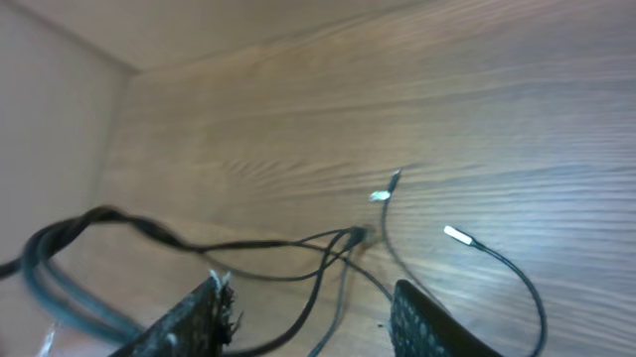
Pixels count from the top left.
Input: left shift needed to align gripper with the small white-tipped connector located at column 464, row 238?
Output: No
Input: How far in front of the end effector tip, along its axis, is the small white-tipped connector located at column 464, row 238?
Output: It's 237 millimeters.
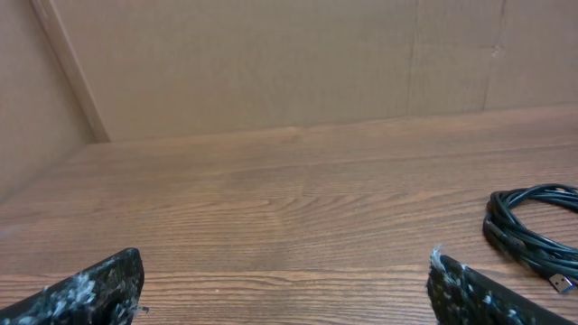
Input: left shift needed to align gripper with the small metallic plug?
Output: No
Input: How far in front of the end effector tip, along its axis, is the small metallic plug?
Output: It's 104 millimeters.
